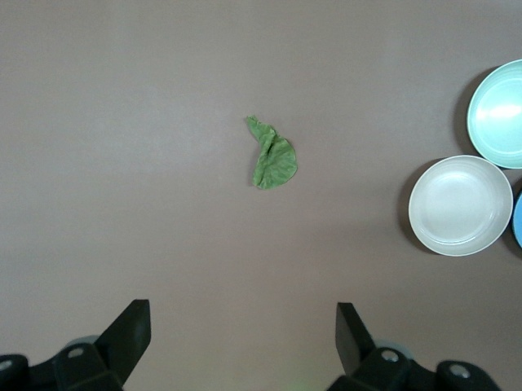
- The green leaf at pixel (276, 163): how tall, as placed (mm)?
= 19
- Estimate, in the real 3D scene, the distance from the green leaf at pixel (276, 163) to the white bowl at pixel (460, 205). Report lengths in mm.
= 374
